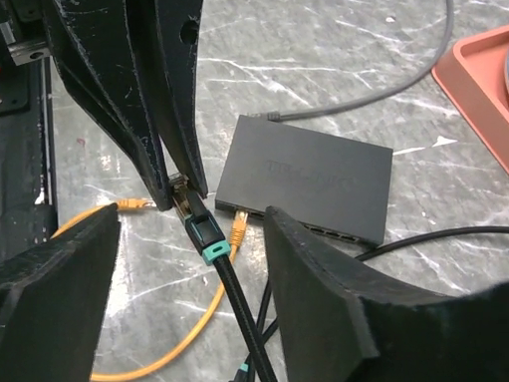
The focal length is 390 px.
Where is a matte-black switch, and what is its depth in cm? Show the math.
Position in the image: (306, 174)
Opposite edges: (227, 159), (388, 200)
Span in the image = √((388 − 227)² + (200 − 159)²) = 166 px
Physical span ≈ 15.8 cm
Depth = focal length × physical span ÷ span in the image = 390 × 15.8 ÷ 166 = 37.1 cm
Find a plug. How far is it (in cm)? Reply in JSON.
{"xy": [204, 228], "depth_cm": 16.5}
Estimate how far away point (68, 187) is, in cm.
41.6
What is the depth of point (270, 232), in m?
0.130
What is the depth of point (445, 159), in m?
0.410
